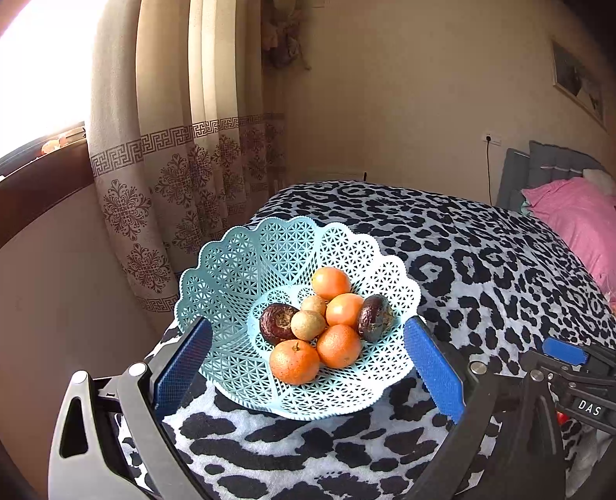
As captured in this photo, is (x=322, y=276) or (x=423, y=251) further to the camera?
(x=423, y=251)

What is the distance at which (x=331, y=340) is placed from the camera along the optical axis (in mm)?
178

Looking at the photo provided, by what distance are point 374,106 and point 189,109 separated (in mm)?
1250

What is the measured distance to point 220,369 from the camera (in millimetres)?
151

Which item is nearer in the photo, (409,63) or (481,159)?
(409,63)

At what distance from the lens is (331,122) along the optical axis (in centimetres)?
145.0

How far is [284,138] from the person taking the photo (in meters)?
1.549

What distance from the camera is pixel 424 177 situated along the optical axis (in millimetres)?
1494

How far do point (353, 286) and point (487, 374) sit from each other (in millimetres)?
202

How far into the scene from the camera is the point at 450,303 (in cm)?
24.5

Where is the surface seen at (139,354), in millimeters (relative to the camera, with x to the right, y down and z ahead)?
(-499, 308, 527)

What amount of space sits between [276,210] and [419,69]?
155.5 cm

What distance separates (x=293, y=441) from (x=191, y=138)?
2.281ft

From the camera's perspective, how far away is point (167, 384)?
0.063 m

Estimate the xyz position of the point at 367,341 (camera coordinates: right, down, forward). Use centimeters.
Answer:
(5.5, 8.5, 20.7)

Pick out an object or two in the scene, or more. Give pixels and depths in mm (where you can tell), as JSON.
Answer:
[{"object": "grey headboard", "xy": [542, 168]}, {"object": "leopard-print blanket", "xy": [483, 250], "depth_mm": 323}, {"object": "bright window", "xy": [40, 63]}, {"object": "pink pillow", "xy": [581, 222]}, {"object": "light blue lattice basket", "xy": [237, 269], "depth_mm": 247}]

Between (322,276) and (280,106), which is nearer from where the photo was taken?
(322,276)

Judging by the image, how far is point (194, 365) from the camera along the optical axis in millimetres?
84
